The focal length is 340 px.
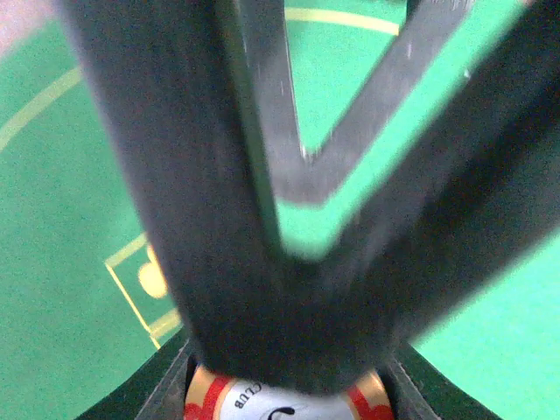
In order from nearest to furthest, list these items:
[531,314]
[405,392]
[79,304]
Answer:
[405,392] < [531,314] < [79,304]

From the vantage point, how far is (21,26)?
7.77 inches

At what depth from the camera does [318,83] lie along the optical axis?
0.177 metres

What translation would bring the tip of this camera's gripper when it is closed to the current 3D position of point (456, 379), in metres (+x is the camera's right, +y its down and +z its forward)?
(0.082, 0.045, 0.068)

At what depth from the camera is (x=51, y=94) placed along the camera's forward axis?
19.2cm

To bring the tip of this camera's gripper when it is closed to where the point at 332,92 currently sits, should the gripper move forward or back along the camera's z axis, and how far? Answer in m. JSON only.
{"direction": "forward", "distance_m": 0.081}

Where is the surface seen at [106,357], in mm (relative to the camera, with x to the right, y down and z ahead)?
(-95, 77, 181)

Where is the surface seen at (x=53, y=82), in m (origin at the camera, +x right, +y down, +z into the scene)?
(-0.130, -0.074, 0.192)

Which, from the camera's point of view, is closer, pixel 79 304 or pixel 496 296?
pixel 496 296

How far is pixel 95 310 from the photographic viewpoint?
7.20 inches

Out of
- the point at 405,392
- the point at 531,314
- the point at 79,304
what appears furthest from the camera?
the point at 79,304

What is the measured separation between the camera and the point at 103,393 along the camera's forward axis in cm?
18.0

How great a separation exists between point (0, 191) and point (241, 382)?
20.4 centimetres

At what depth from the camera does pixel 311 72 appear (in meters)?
0.177

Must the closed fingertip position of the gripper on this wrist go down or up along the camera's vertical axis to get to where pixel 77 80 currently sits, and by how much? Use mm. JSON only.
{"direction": "up", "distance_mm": 109}

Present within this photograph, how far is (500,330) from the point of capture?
0.531 feet

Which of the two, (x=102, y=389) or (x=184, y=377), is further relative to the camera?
(x=102, y=389)

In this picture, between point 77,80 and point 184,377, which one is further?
point 77,80

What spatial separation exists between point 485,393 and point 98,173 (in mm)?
226

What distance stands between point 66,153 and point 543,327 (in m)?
0.261

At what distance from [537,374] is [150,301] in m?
0.193

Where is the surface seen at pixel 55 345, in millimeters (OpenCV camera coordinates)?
(-124, 72, 184)

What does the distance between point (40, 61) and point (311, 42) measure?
6.05 inches

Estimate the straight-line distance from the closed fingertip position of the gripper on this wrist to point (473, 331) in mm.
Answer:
116

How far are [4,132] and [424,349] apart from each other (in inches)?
10.05

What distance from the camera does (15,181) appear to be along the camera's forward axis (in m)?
0.191

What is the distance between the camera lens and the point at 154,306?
179mm
